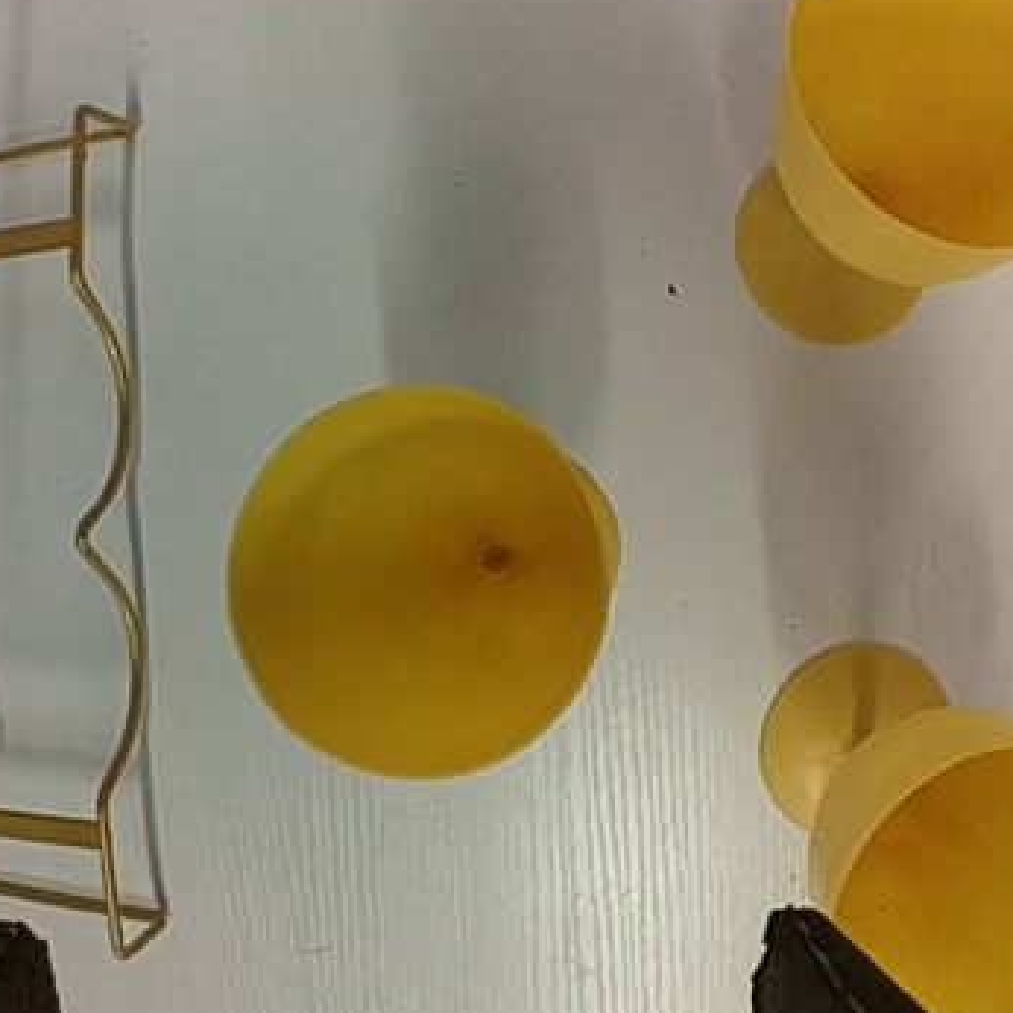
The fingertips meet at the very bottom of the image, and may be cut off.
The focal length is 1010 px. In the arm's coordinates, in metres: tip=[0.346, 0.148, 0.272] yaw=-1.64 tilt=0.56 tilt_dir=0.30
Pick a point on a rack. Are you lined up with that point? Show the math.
Rack: pixel (27, 241)
Going straight down, the gripper lands at: (526, 755)
Offset right in the picture ≈ -0.201 m
Offset up in the picture ≈ 0.162 m
Picture right, in the arm's axes = (cos(yaw), sin(yaw)) = (cos(-1.64), sin(-1.64)) = (-0.069, -0.998)
Picture up, in the arm's axes = (-sin(yaw), cos(yaw)) = (0.998, -0.069)
Move = offset right × picture right + offset up × picture up = -0.201 × (-0.069, -0.998) + 0.162 × (0.998, -0.069) = (0.176, 0.189) m
New position = tip + move = (0.346, 0.148) + (0.176, 0.189) = (0.522, 0.337) m
Distance to move = √(0.176² + 0.189²) = 0.258 m
Lined up (within 0.02 m)? 0.258 ≥ 0.02, so no
